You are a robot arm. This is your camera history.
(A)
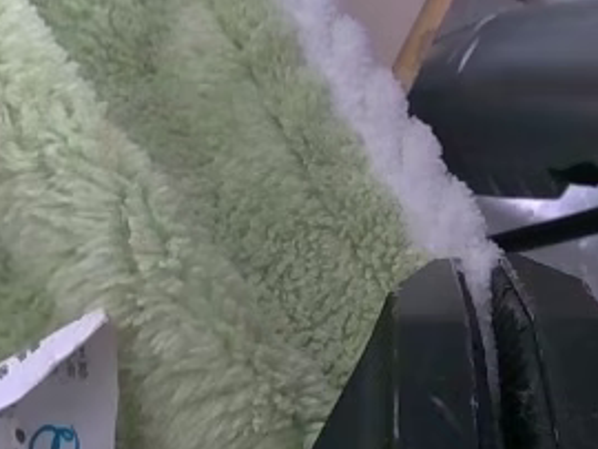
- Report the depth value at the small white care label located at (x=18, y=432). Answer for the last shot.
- It's 10.0 centimetres away.
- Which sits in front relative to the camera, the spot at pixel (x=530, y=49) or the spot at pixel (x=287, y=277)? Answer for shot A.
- I'd say the spot at pixel (x=287, y=277).
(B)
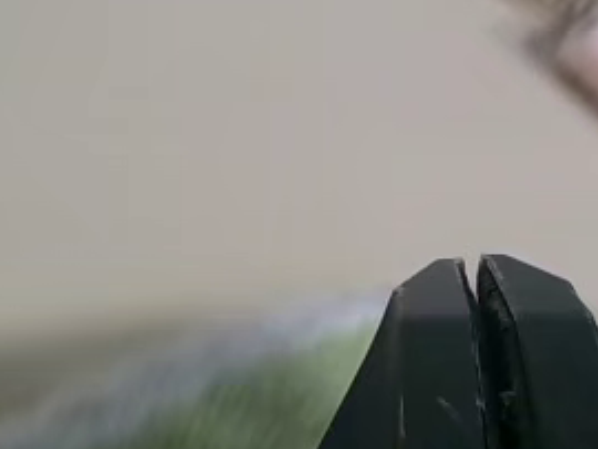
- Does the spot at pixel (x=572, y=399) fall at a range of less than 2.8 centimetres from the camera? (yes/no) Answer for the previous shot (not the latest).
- No.
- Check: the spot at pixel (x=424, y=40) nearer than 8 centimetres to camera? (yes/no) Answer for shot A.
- No.
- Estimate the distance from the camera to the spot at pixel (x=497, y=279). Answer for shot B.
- The depth is 8.4 centimetres.
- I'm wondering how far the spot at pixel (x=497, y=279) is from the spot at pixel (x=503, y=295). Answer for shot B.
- Straight line: 0.3 centimetres.
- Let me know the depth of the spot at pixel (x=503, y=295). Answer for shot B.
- 8.1 centimetres or so.
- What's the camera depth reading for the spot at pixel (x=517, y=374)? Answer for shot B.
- 7.0 centimetres or so.
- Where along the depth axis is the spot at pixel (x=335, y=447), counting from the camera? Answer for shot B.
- Depth: 6.6 centimetres.
